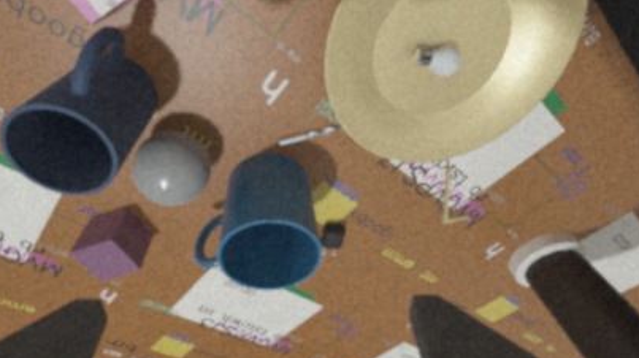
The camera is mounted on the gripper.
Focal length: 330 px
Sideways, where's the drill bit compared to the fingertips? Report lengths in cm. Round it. 3 right
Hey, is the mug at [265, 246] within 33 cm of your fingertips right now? Yes
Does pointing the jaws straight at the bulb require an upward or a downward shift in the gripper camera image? up
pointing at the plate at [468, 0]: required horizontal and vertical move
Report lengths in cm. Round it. 15 right, 8 up
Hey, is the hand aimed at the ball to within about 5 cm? No
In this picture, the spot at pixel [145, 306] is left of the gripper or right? left
